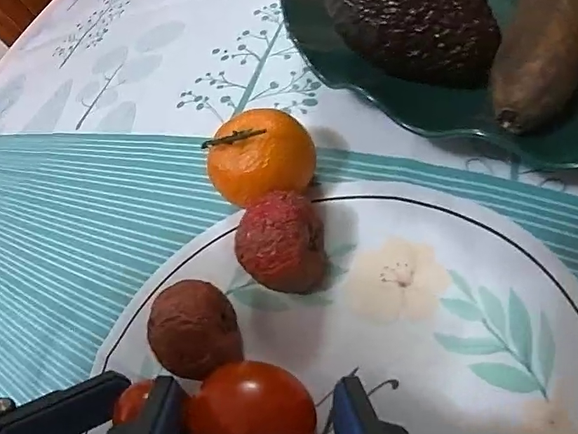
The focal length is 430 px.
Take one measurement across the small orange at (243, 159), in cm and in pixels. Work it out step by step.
True size ≈ 3.9 cm
Edges: (207, 169), (312, 141)
Size in the image = √((312 - 207)² + (169 - 141)²) = 109 px
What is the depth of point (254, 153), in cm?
14.0
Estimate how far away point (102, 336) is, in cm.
17.6
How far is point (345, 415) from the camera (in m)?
0.10
